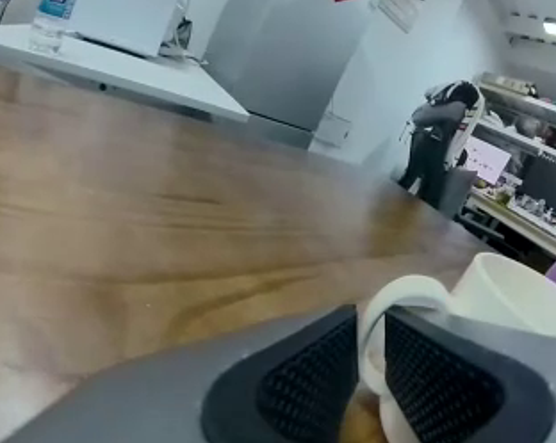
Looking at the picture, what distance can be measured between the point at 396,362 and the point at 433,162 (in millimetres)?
1390

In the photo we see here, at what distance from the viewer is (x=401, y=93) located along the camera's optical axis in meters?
1.855

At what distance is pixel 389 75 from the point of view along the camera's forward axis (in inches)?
66.90

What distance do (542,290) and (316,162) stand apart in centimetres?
46.4

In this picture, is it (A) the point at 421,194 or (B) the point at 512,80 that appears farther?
(B) the point at 512,80

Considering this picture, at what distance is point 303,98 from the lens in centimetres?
119.5

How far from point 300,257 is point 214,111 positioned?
41.6 centimetres

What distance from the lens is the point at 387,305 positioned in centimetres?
10.0

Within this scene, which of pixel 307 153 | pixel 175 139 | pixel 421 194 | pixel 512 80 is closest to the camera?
pixel 175 139

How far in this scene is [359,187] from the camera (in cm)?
49.2

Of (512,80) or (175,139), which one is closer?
(175,139)

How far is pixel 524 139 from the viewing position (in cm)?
188.3

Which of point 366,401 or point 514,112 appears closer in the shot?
point 366,401

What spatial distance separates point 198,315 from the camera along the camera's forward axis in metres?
0.149

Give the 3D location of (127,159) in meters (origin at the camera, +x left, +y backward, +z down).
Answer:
(0.149, -0.260, -0.055)

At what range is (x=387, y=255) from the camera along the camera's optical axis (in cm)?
28.3

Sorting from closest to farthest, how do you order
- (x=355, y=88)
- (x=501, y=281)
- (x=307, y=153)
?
(x=501, y=281), (x=307, y=153), (x=355, y=88)

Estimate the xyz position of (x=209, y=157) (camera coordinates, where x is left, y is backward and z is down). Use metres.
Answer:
(0.088, -0.343, -0.078)

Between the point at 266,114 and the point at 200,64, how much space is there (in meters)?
0.428

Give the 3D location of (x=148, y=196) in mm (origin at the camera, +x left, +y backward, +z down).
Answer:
(106, -225, -18)

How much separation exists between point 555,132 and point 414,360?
3684mm

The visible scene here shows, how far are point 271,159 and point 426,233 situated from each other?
284 mm

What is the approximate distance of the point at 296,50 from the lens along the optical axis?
1019mm
